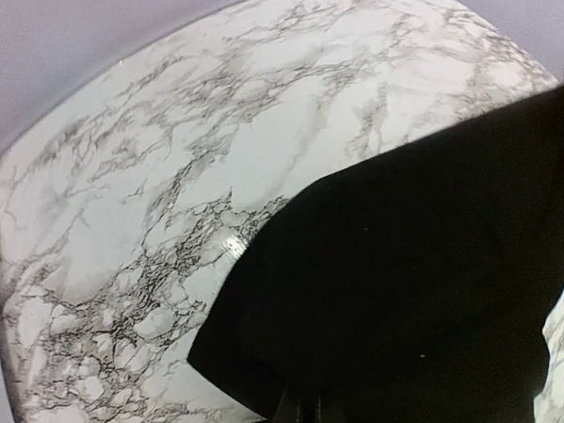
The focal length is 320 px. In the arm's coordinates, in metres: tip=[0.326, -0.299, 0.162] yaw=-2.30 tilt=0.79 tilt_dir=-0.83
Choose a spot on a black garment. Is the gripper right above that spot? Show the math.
Black garment: at (396, 293)
Where the gripper would land: (290, 364)
Error right in the picture ≈ 0.091 m
Error up in the picture ≈ 0.057 m
Picture right, in the arm's axes = (cos(yaw), sin(yaw)) = (cos(-2.30), sin(-2.30)) = (-0.666, -0.746)
Picture up, in the arm's axes = (-sin(yaw), cos(yaw)) = (0.746, -0.666)
Move = error right × picture right + error up × picture up = 0.091 × (-0.666, -0.746) + 0.057 × (0.746, -0.666) = (-0.018, -0.106) m
New position = tip + move = (0.326, -0.299) + (-0.018, -0.106) = (0.308, -0.405) m
Distance to move = √((-0.018)² + (-0.106)²) = 0.108 m
Lined up (within 0.02 m)? 0.108 ≥ 0.02, so no
